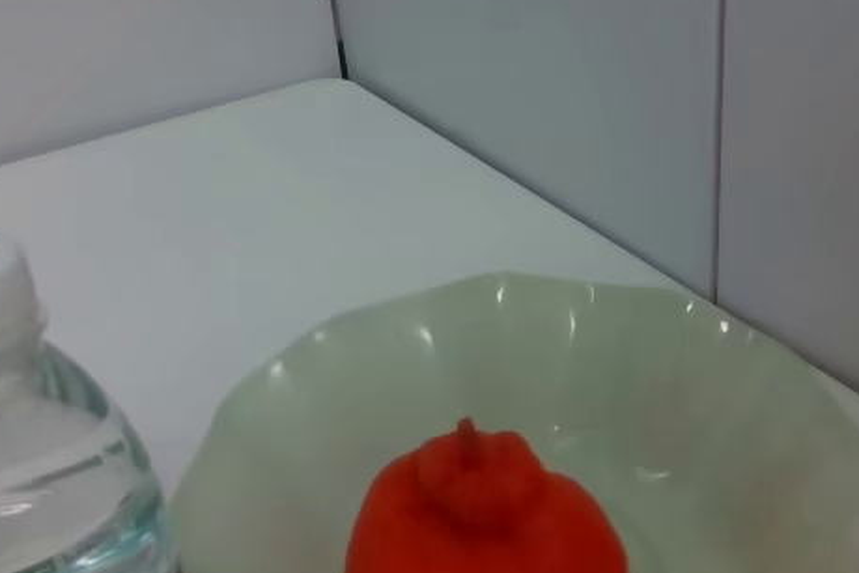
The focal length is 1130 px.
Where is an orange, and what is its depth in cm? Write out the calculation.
Pixel: (484, 566)
Edge pixels: (348, 546), (622, 546)
Size in pixels = 622 - 348 = 274 px
Actual size: about 8.3 cm
Depth = focal length * actual size / size in pixels = 1130 * 8.3 / 274 = 34.2 cm
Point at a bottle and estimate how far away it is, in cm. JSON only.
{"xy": [14, 510], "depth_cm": 25.3}
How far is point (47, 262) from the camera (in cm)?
61.3
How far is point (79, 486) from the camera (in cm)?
25.9
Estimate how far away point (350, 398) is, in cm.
42.3
